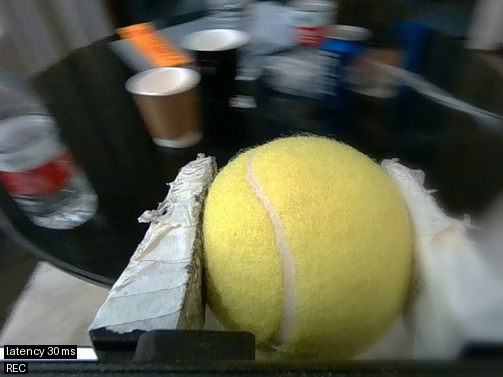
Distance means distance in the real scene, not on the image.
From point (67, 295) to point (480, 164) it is 90.9 centimetres.
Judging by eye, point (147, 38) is 81.4 centimetres from the camera.
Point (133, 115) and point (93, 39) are 117.0 centimetres apart.
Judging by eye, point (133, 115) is 58.9 centimetres from the camera.
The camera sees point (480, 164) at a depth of 43.6 centimetres.
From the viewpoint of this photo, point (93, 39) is 150.8 centimetres away.
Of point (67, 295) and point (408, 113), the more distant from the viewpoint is point (67, 295).
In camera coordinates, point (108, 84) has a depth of 68.2 centimetres.
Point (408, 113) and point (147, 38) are 62.3 centimetres apart.
